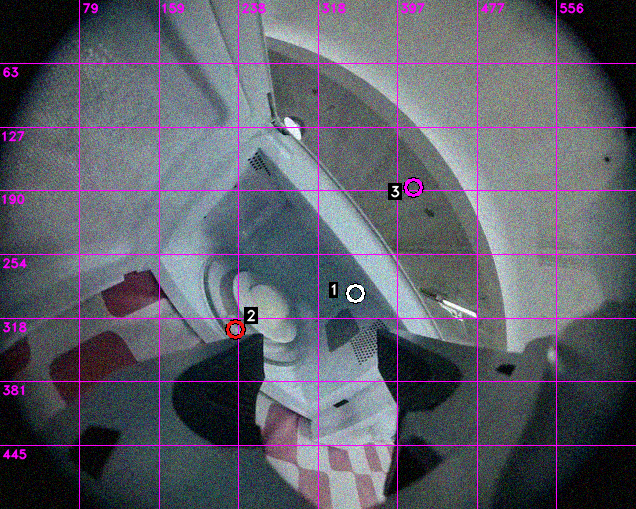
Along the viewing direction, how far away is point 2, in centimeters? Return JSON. {"estimate_cm": 17}
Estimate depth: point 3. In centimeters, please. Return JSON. {"estimate_cm": 240}
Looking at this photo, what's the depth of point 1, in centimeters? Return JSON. {"estimate_cm": 37}
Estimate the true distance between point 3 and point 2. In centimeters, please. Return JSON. {"estimate_cm": 326}
